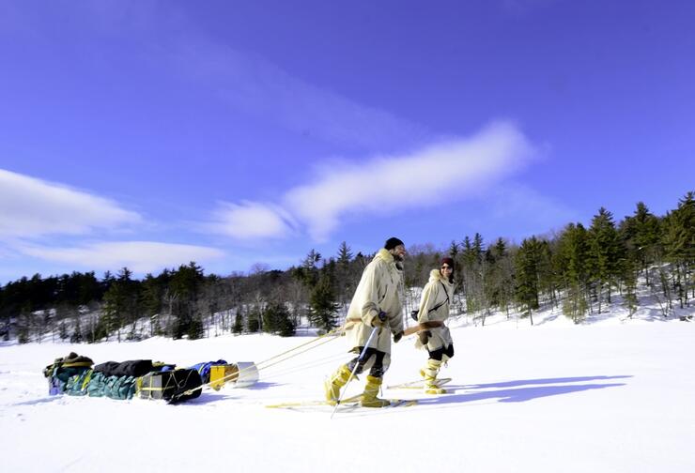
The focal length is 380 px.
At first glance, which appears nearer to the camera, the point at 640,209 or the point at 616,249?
the point at 616,249

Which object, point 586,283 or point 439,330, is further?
point 586,283

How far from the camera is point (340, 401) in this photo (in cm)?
473

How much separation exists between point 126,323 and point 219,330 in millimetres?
18342

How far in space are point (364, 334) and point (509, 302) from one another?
54.4 metres

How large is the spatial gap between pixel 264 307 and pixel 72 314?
43.5m

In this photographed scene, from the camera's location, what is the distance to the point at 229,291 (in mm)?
77000

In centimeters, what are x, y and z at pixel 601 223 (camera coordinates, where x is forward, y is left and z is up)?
(4644, -3069, 153)

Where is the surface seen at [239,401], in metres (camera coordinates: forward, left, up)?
(6.01, 1.70, -2.58)

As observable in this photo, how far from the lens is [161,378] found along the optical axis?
20.6 feet

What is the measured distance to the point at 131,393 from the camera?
6.73 meters

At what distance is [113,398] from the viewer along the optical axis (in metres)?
6.88

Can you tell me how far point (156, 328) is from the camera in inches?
2473

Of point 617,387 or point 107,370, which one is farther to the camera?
point 107,370

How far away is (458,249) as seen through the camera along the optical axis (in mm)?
75562

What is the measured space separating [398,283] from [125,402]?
16.2ft

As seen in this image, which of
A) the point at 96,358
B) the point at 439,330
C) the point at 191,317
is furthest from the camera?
the point at 191,317

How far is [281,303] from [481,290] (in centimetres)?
2830

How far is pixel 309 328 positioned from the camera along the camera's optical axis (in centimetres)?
5828

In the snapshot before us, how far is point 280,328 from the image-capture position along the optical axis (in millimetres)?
48656

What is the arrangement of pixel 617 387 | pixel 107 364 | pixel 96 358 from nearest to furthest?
pixel 617 387 < pixel 107 364 < pixel 96 358

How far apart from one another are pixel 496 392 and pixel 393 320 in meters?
1.85

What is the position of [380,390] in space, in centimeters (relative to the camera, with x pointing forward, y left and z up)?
(541, -47, -217)
